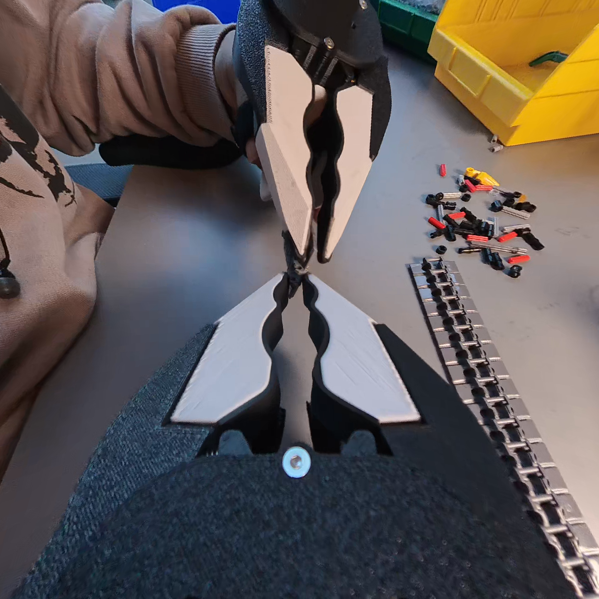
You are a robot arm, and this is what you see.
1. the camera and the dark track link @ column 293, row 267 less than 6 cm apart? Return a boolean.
false
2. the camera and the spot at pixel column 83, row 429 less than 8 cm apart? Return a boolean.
false
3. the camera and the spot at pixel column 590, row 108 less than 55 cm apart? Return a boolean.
true
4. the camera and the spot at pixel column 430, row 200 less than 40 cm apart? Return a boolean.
true
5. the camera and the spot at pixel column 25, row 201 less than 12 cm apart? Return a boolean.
false
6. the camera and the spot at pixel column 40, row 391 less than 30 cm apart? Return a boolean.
true
